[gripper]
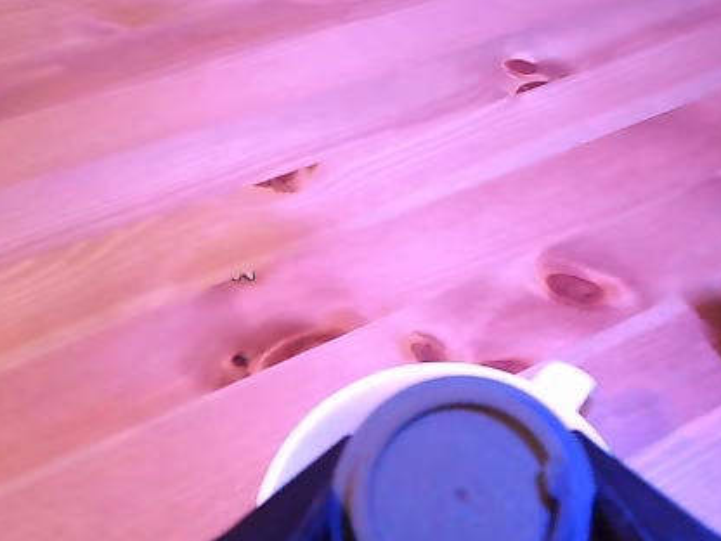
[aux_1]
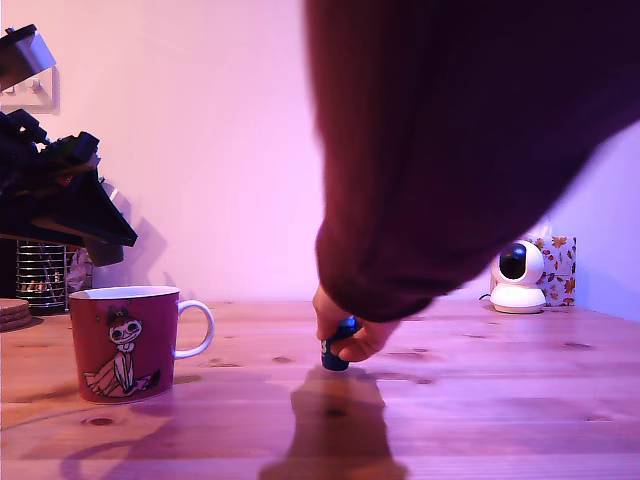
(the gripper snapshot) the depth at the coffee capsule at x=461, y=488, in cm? ~10.1 centimeters
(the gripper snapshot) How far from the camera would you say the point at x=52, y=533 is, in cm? ~25.5 centimeters
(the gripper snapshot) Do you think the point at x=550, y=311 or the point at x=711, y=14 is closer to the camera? the point at x=550, y=311
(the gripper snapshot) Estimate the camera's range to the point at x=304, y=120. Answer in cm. ~38.8 centimeters
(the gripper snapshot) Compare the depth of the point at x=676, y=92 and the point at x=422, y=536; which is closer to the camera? the point at x=422, y=536
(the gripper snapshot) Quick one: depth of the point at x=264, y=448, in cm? ~27.1 centimeters
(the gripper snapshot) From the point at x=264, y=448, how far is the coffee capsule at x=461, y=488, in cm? ~18.0 centimeters
